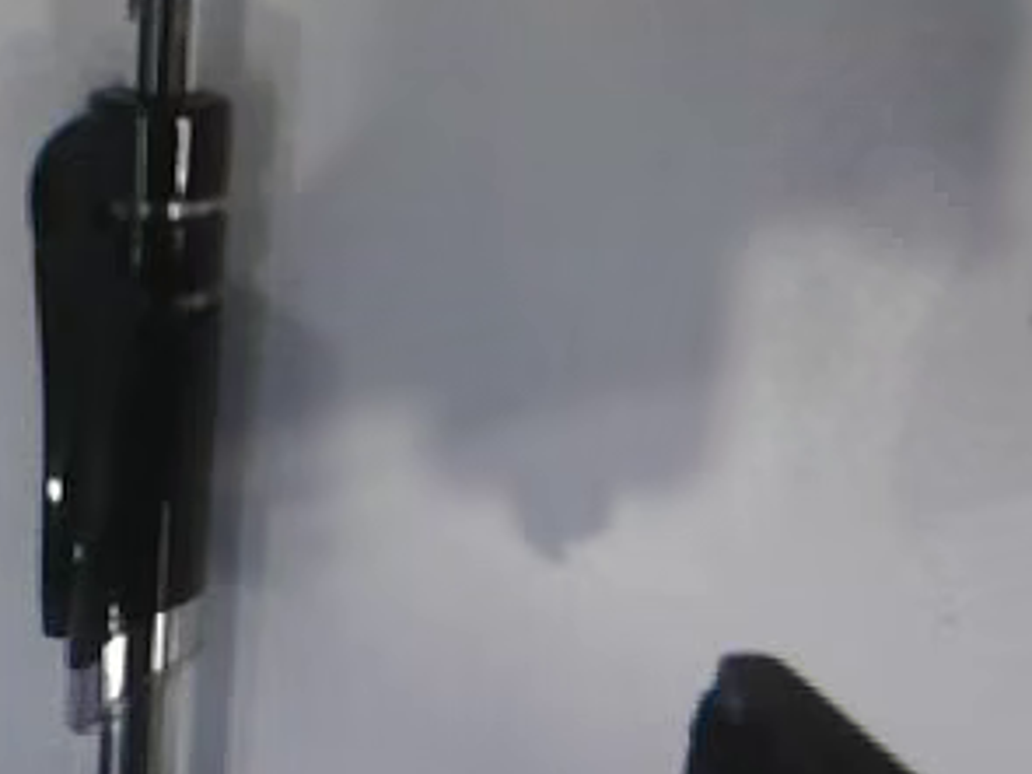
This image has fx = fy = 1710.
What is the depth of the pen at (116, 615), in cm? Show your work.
Physical size ~ 1.3 cm
Edge pixels: (45, 612), (198, 620)
Size in the image = sqrt((198 - 45)**2 + (620 - 612)**2) = 153 px
Depth = focal length * physical size / size in the image = 1710 * 1.3 / 153 = 14.5 cm
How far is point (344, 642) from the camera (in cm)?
15.6
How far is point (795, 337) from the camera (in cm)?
14.7
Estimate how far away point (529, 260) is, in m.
0.15
